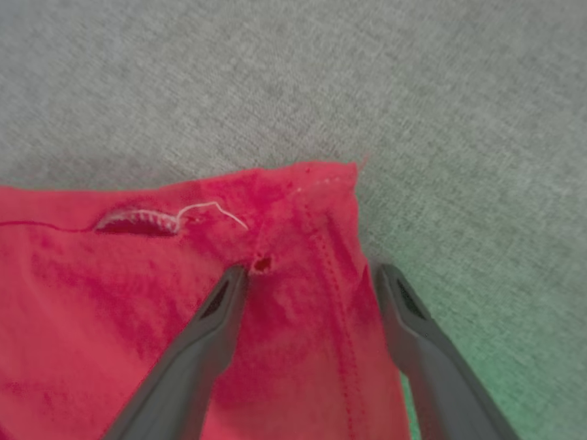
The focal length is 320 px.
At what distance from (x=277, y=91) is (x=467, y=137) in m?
0.062

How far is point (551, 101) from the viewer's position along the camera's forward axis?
3.61 inches

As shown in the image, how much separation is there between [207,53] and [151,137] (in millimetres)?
35

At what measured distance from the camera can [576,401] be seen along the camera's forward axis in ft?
0.299

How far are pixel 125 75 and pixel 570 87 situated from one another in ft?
0.474

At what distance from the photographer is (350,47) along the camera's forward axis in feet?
0.336

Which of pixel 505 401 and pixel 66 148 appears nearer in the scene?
pixel 505 401

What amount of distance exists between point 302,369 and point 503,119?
98 millimetres

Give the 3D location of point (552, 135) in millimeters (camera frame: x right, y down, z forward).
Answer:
(77, -25, 92)

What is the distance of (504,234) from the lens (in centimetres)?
9.6

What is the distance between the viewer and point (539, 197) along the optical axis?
0.093 meters

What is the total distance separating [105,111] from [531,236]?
147 millimetres

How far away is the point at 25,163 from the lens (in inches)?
4.83

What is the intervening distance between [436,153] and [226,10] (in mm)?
85

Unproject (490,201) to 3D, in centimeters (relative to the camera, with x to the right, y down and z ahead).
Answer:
(6.0, -0.6, 9.6)

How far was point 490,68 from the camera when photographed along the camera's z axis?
0.310 feet

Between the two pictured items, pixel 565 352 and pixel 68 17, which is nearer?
pixel 565 352

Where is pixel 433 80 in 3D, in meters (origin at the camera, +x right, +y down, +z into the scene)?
(0.043, -0.043, 0.098)

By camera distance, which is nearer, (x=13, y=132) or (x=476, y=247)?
(x=476, y=247)

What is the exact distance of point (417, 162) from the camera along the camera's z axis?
0.100 meters

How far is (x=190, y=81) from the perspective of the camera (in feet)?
0.367
